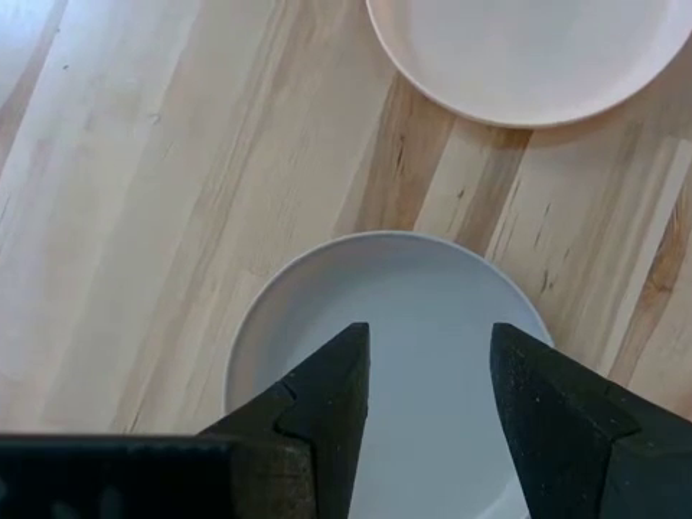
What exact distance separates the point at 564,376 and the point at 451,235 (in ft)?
0.655

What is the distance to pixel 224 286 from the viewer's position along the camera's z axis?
29.5cm

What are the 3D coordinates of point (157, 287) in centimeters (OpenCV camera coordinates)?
(-11.6, 1.8, 30.4)

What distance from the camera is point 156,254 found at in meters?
0.305

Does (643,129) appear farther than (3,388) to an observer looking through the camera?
No

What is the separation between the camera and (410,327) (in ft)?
0.882

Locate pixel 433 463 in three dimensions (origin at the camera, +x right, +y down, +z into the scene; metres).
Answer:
(0.050, 0.117, 0.261)

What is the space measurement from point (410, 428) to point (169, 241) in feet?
0.612

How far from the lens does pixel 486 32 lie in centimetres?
26.8

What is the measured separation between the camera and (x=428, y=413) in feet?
0.866

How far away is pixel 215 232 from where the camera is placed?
29.8 cm

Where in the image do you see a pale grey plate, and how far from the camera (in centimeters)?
[391,325], 27.1 centimeters

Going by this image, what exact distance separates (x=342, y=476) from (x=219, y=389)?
0.234m

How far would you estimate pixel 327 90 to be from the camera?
0.944 feet

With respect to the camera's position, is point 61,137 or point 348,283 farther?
point 61,137

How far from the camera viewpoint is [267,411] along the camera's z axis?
66 mm

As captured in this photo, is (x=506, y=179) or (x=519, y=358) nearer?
(x=519, y=358)

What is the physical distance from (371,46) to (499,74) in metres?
0.079
